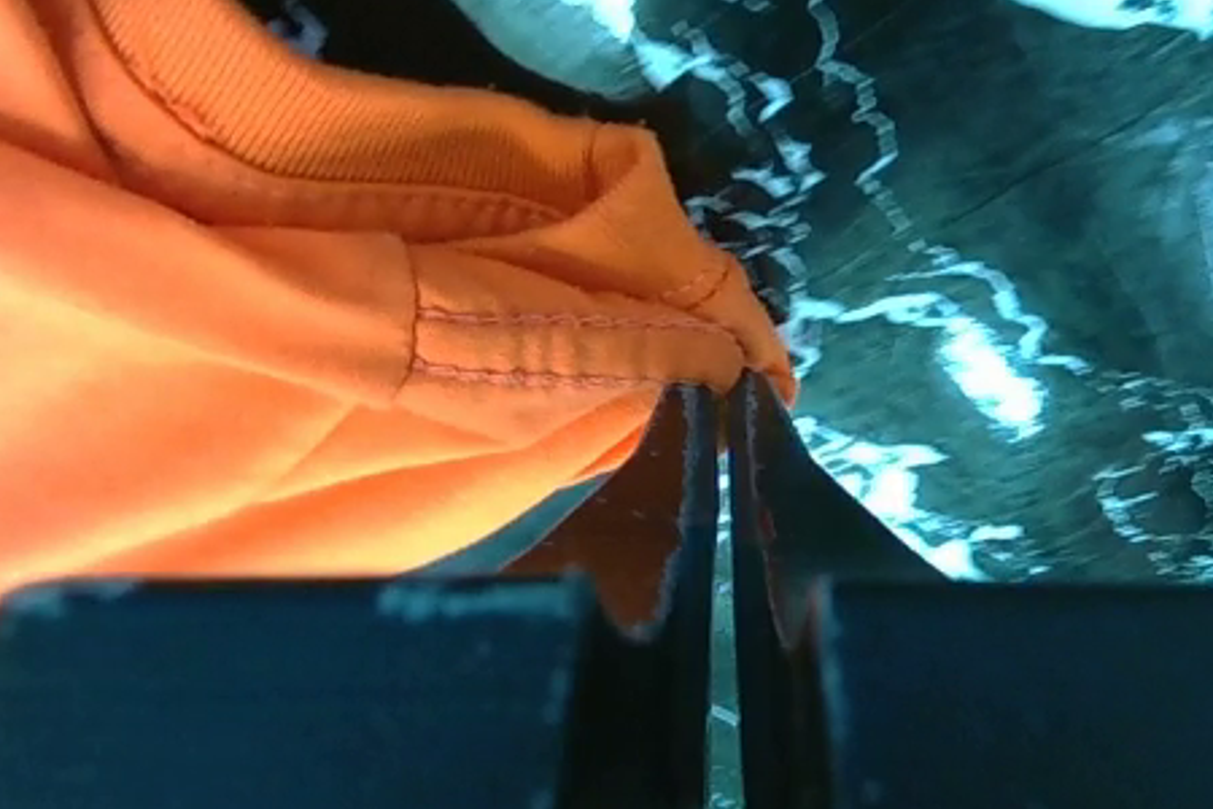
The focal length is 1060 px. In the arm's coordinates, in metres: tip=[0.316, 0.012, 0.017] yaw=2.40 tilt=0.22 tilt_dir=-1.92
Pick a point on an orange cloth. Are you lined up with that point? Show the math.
Orange cloth: pixel (225, 303)
Spot straight below the gripper: (730, 341)
Gap right in the picture ≈ -0.058 m
Gap up in the picture ≈ 0.027 m
Picture right, in the arm's axes = (cos(yaw), sin(yaw)) = (cos(2.40), sin(2.40)) = (-0.737, 0.675)
Picture up, in the arm's axes = (-sin(yaw), cos(yaw)) = (-0.675, -0.737)
Move = gap right × picture right + gap up × picture up = -0.058 × (-0.737, 0.675) + 0.027 × (-0.675, -0.737) = (0.025, -0.059) m
New position = tip + move = (0.316, 0.012) + (0.025, -0.059) = (0.341, -0.047) m
Distance to move = √(0.025² + (-0.059)²) = 0.064 m
Lined up (within 0.02 m)? 0.064 ≥ 0.02, so no
